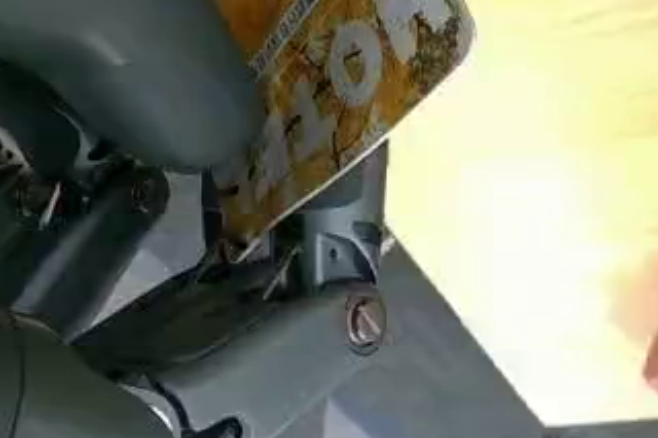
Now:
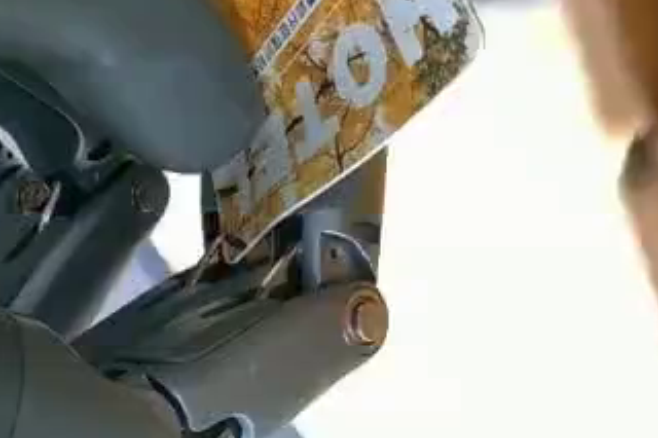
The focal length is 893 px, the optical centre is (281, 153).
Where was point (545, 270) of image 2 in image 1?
out of view
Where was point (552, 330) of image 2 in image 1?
out of view
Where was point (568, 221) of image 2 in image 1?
out of view
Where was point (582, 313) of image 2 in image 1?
out of view
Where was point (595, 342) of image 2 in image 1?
out of view
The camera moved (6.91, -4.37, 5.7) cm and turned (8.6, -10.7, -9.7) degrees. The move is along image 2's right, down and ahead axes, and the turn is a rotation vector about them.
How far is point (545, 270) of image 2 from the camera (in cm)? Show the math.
Match in image 1: out of view, so can't triangulate
Estimated depth ≈ 20.1 cm
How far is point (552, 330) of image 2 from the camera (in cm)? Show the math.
Match in image 1: out of view, so can't triangulate
Estimated depth ≈ 21.5 cm
